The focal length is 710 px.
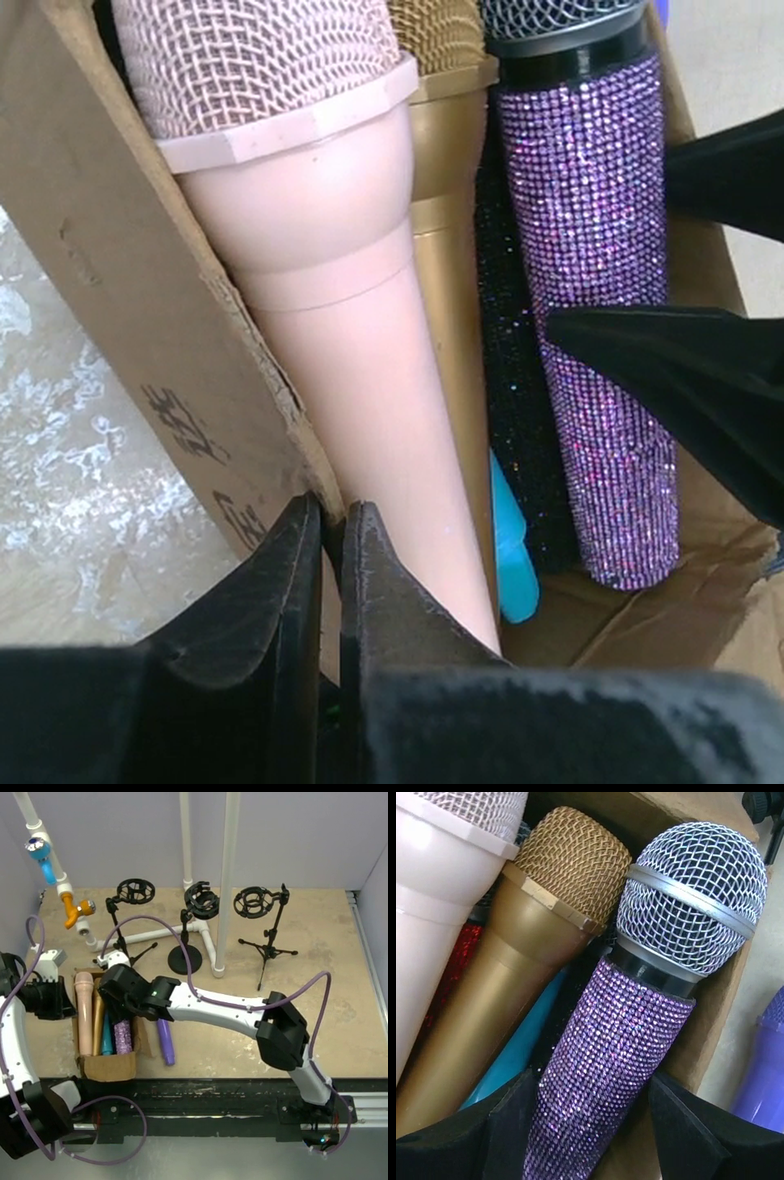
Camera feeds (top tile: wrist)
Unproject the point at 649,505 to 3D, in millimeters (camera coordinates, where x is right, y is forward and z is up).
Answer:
(83, 228, -37)

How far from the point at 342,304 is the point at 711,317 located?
82 mm

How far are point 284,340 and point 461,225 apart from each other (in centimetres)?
5.8

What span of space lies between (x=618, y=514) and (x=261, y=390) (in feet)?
0.482

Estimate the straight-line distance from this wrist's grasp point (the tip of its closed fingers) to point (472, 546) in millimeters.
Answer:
42

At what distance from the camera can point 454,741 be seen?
30 millimetres

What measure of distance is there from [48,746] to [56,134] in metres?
0.117

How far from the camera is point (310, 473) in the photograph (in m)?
0.135

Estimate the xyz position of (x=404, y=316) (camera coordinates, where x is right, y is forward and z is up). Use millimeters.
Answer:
(2, 136, 15)

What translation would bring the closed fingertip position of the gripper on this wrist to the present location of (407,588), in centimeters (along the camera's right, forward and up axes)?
(1.3, -5.5, -0.1)

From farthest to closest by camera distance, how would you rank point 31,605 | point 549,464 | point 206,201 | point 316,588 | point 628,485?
point 31,605, point 549,464, point 628,485, point 206,201, point 316,588

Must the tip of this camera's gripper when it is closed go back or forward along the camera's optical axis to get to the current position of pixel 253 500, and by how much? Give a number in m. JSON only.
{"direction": "forward", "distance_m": 0.019}

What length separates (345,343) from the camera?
0.433 feet

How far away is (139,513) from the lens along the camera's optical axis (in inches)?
11.41

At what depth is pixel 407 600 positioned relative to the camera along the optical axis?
0.089m

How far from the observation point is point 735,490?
0.176 m

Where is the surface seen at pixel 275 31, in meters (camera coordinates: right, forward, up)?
(-0.018, 0.105, 0.054)

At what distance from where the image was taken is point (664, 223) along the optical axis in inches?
7.53

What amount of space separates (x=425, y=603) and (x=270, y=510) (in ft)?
0.268

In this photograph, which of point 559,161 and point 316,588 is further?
point 559,161

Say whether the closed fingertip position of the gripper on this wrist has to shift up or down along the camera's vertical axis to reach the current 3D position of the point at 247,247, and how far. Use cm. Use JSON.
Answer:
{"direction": "up", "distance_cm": 4.9}

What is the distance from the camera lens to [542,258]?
19.2cm

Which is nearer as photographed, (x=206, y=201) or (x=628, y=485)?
(x=206, y=201)

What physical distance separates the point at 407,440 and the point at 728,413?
77mm

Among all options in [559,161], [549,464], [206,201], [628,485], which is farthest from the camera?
[549,464]

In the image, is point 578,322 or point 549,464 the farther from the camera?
point 549,464

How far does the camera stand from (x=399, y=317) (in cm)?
13.5
